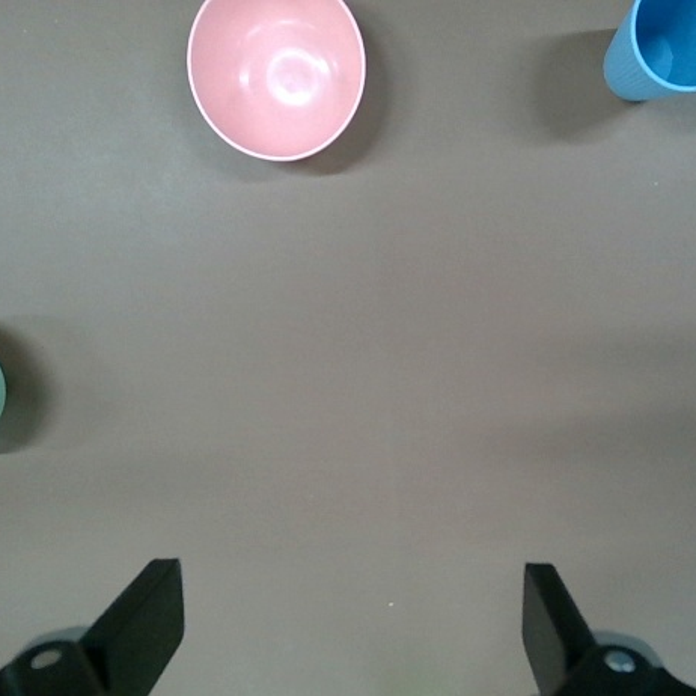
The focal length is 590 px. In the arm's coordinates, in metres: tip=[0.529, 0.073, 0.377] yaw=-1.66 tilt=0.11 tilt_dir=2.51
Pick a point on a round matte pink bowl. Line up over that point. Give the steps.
Round matte pink bowl: at (277, 67)
Where the gripper would land: (404, 342)
Error right in the image ≈ -0.102 m
Error up in the image ≈ 0.232 m
Image right, in the arm's axes = (cos(yaw), sin(yaw)) = (cos(-1.66), sin(-1.66)) = (-0.089, -0.996)
Image up, in the arm's axes = (-sin(yaw), cos(yaw)) = (0.996, -0.089)
Move = error right × image right + error up × image up = -0.102 × (-0.089, -0.996) + 0.232 × (0.996, -0.089) = (0.240, 0.081) m
Target = tip + move = (0.529, 0.073) + (0.240, 0.081) = (0.769, 0.154) m
Distance to move = √(0.240² + 0.081²) = 0.253 m
Lined up before the move (within 0.02 m)? 0.253 ≥ 0.02, so no
